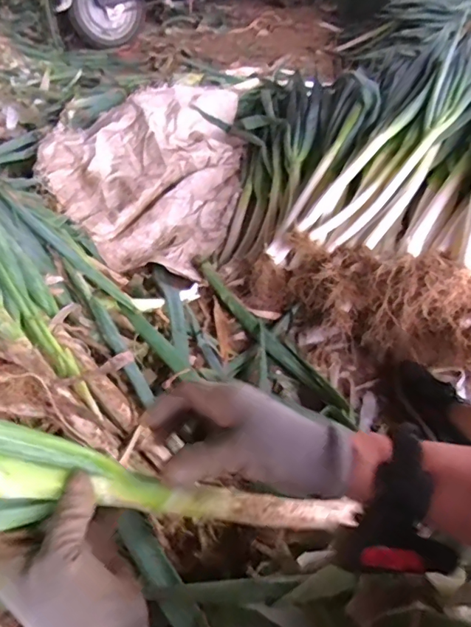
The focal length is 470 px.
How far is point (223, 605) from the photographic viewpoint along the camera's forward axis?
1.914 ft

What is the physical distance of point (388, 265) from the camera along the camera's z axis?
86.1cm

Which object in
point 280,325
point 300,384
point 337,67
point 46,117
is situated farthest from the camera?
point 337,67

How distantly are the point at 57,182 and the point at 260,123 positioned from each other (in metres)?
0.61

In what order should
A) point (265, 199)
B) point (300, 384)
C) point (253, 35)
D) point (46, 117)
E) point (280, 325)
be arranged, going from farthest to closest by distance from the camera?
1. point (253, 35)
2. point (46, 117)
3. point (265, 199)
4. point (280, 325)
5. point (300, 384)

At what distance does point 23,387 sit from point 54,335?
109 millimetres

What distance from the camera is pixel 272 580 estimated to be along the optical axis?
57.3 centimetres

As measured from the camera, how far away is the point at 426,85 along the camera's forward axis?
3.909ft

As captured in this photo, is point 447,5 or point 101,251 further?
point 447,5

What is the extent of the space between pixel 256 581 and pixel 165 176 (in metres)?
1.09

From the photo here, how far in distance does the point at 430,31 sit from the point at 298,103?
2.266 ft

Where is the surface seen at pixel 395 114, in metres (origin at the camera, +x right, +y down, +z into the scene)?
(0.394, -0.490, 1.166)

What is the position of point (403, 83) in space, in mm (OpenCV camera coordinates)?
(436, -597, 1229)

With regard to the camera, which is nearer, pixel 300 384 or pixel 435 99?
pixel 300 384

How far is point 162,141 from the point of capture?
4.498 ft

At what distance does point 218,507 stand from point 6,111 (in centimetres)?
159.2

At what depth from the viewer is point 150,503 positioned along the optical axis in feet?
1.15

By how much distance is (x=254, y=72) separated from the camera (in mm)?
1684

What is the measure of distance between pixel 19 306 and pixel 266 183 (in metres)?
0.78

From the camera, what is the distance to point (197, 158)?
55.09 inches

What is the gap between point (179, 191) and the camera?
1.32 m

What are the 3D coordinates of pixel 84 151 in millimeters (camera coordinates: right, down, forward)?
(-426, -458, 1338)

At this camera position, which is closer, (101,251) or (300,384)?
(300,384)
